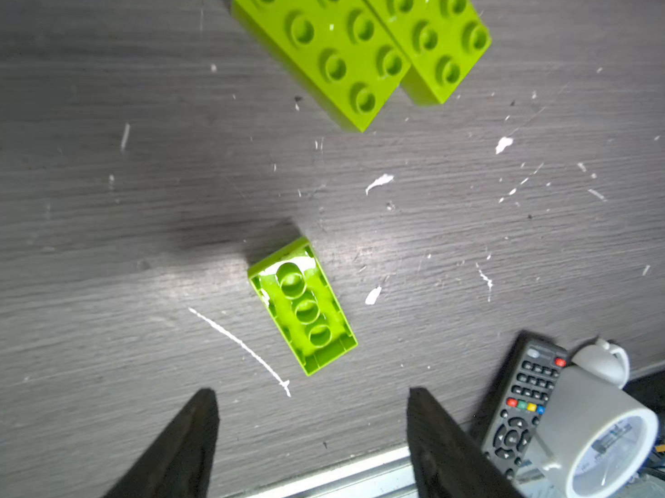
[INFO] TCP move to the lime brick at pixel (289, 282) (L/R, U/D, F/B): left by 0.3 inches; up by 0.2 inches; forward by 2.3 inches
